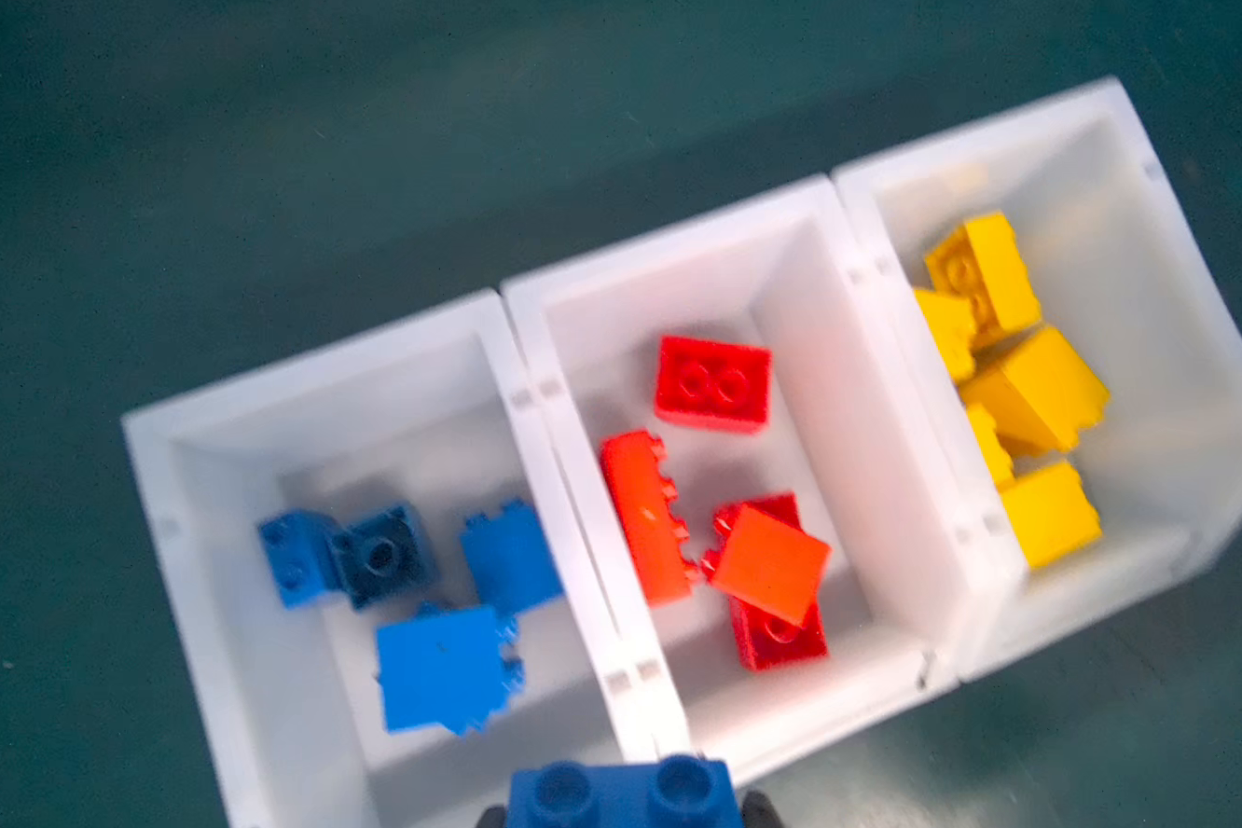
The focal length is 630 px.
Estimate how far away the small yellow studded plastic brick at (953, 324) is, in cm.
24.8
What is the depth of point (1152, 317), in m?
0.238
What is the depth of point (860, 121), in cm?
30.8
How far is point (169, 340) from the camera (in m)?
0.273
